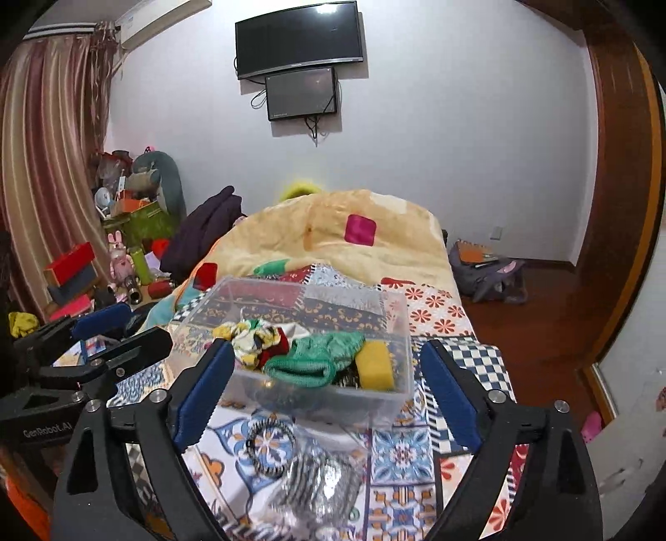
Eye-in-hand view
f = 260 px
(1) How far off is pixel 493,181 from whoever took this picture? Roughly is fine. Tell me briefly.
Solution: Around 1.27 m.
(2) How far off is pixel 480,264 from whoever took this picture? Roughly is fine. Tell me briefly.
Solution: Around 1.20 m.
(3) How far off is pixel 258,346 from whoever took this picture? Roughly is fine. Tell me briefly.
Solution: Around 0.25 m.
